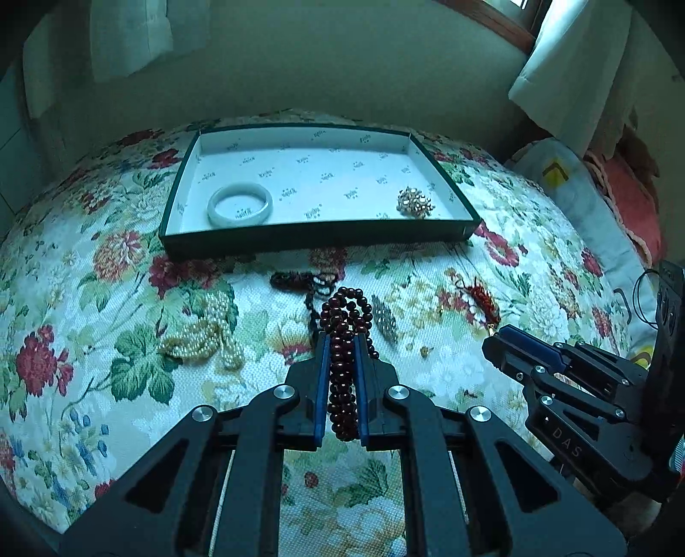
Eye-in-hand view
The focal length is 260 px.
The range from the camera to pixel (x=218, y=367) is 17 centimetres.
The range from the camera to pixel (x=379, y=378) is 9 centimetres.
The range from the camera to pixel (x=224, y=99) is 42 centimetres.
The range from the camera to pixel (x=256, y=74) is 41 centimetres.
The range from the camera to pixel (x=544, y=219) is 40 centimetres.
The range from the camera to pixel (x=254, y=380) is 17 centimetres.
